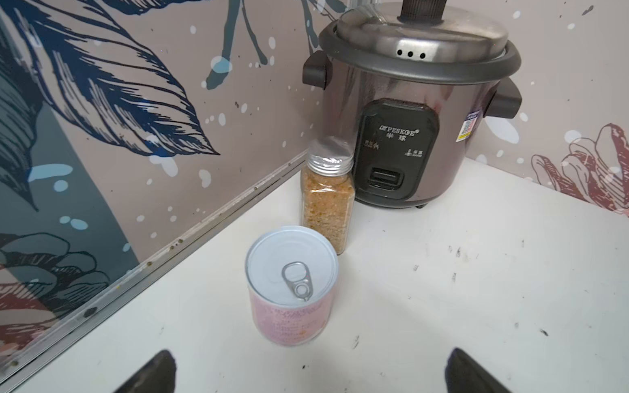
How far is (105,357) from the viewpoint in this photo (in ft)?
0.69

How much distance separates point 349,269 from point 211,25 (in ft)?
0.93

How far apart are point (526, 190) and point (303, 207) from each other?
364 millimetres

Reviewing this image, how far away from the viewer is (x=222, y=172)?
383 mm

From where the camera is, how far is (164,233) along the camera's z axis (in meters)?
0.34

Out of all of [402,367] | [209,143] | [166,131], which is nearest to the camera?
[402,367]

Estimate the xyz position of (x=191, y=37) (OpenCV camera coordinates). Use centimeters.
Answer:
(-12.6, -15.1, 28.2)

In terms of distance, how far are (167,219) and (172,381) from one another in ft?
0.92

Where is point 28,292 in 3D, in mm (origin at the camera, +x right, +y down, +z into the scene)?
(-263, 83, 242)

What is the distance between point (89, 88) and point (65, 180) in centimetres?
7.8

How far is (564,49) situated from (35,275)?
661 mm

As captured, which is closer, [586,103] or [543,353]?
[543,353]

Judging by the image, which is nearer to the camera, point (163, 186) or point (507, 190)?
point (163, 186)

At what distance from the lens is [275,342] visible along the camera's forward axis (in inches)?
8.84

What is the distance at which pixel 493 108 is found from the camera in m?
0.29

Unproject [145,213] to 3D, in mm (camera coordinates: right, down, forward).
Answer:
(-195, 19, 310)

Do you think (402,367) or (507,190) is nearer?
(402,367)

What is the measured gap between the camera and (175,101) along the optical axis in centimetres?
29.2

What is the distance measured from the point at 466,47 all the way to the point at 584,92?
28.9 centimetres

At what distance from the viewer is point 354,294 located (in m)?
0.27

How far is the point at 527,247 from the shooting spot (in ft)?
1.09

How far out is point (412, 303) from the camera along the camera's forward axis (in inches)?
10.47

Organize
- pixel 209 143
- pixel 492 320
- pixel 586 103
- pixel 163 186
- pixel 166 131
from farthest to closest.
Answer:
pixel 586 103, pixel 209 143, pixel 163 186, pixel 166 131, pixel 492 320
